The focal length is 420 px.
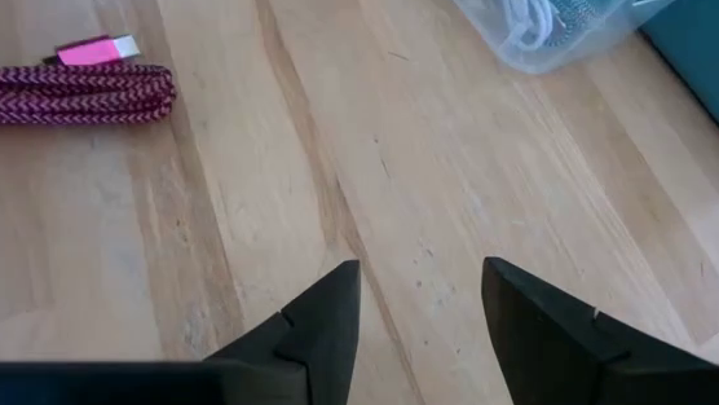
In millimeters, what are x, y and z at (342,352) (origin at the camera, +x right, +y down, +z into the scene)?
(-3, 29, 80)

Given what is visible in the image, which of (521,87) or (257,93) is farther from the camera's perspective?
(521,87)

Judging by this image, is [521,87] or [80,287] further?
[521,87]

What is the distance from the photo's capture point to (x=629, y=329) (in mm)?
65

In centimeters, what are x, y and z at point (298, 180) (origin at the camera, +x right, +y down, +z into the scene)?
(-2.3, -0.8, 16.1)

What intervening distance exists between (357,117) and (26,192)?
0.12 meters

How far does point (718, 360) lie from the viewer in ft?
0.61

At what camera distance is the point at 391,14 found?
222 mm

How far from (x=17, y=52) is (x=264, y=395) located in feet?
0.55

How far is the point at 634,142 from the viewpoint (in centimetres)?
24.1

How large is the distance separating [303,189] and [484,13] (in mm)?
172

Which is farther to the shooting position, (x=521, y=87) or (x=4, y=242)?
(x=521, y=87)

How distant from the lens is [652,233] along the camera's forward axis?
21.1cm

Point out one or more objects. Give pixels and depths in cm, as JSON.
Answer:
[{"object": "pink plug", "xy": [93, 53], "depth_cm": 15.1}]

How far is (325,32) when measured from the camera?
0.657 ft

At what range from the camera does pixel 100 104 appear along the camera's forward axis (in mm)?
140

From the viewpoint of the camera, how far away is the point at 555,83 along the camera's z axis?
0.24 m
